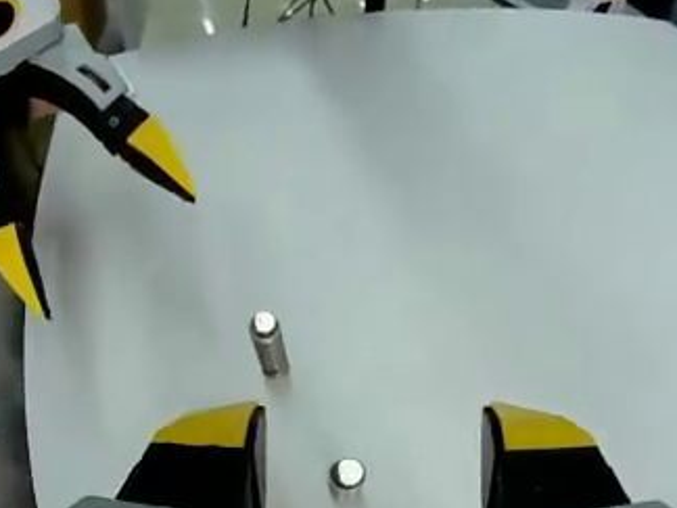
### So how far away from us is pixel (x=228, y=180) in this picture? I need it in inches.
Approx. 13.5 in.

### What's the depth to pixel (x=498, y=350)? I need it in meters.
Approx. 0.263 m.

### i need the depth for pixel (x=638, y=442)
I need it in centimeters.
Approx. 21.8 cm.

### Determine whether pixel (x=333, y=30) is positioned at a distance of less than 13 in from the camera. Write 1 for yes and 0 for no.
0

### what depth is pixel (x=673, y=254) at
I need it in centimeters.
Approx. 31.3 cm.

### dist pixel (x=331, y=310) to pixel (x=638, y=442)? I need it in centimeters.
Approx. 22.2 cm.

